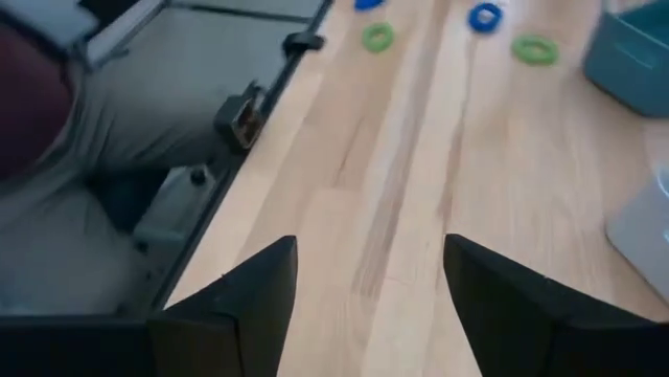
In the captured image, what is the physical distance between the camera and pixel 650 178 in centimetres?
32.9

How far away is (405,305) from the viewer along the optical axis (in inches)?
11.24

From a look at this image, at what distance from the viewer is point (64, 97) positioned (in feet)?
1.954

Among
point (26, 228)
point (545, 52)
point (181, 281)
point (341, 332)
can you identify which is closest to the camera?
point (341, 332)

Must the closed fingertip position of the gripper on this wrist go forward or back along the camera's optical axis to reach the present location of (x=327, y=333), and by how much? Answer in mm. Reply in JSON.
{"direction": "forward", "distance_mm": 169}

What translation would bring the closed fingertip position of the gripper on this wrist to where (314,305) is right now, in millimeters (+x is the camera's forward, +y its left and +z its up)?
(182, 29, -82)

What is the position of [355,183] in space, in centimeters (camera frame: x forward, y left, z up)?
(35.5, -2.1, 0.7)

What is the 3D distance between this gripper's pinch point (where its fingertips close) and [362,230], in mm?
217

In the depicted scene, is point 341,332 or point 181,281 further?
point 181,281

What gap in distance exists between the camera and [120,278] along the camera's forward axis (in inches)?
22.61

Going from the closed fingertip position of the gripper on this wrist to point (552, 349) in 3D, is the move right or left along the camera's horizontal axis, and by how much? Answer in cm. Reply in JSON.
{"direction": "right", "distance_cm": 2.8}

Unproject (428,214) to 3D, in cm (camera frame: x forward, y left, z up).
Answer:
(32.9, -9.1, -2.4)

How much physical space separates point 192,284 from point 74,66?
0.602 meters

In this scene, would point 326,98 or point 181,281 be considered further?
point 326,98

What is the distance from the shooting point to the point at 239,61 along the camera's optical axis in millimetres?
1824

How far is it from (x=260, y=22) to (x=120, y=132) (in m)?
1.633

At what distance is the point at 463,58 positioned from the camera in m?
0.447

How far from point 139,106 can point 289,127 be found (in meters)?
0.413

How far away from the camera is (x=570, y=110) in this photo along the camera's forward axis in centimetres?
38.5

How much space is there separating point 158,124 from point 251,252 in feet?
1.498

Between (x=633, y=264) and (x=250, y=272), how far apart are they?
35.4 cm

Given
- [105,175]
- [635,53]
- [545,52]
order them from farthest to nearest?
[105,175], [545,52], [635,53]

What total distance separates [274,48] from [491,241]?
1.816 meters

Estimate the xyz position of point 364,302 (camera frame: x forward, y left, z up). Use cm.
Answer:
(29.0, -2.5, -9.7)

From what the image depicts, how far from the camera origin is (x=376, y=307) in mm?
286

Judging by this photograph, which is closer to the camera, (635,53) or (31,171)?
(635,53)

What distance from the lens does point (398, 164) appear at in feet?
1.190
